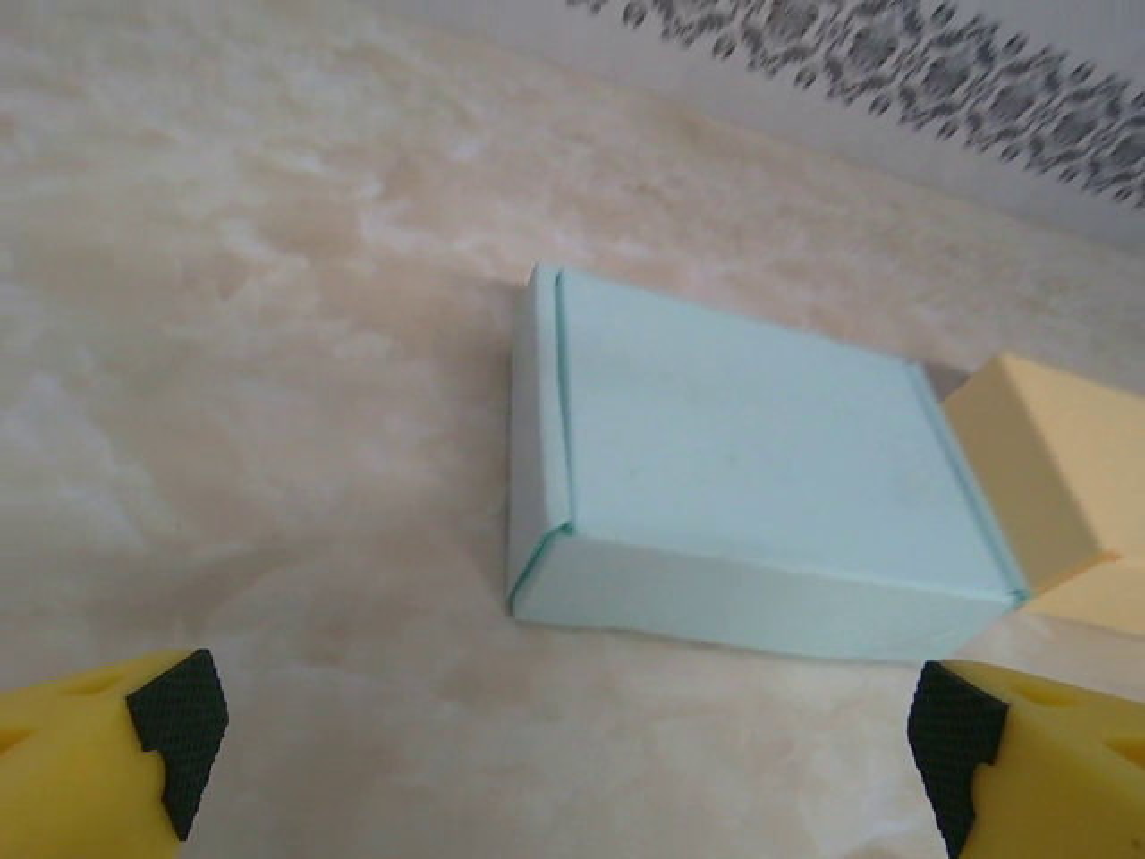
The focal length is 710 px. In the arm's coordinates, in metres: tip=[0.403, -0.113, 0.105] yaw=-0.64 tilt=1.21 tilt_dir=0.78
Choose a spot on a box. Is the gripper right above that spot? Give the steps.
Box: pixel (734, 482)
Going straight down, the gripper lands at: (419, 835)
Gap right in the image ~ 0.067 m
Gap up in the image ~ 0.084 m
Image right, in the arm's axes = (cos(yaw), sin(yaw)) = (cos(-0.64), sin(-0.64)) = (0.802, -0.597)
Image up, in the arm's axes = (-sin(yaw), cos(yaw)) = (0.597, 0.802)
Move = gap right * image right + gap up * image up = 0.067 * (0.802, -0.597) + 0.084 * (0.597, 0.802) = (0.104, 0.027) m
Target = tip + move = (0.403, -0.113) + (0.104, 0.027) = (0.507, -0.086) m
Length of the move = sqrt(0.104**2 + 0.027**2) = 0.107 m
Lined up (within 0.02 m)? 0.107 >= 0.02, so no
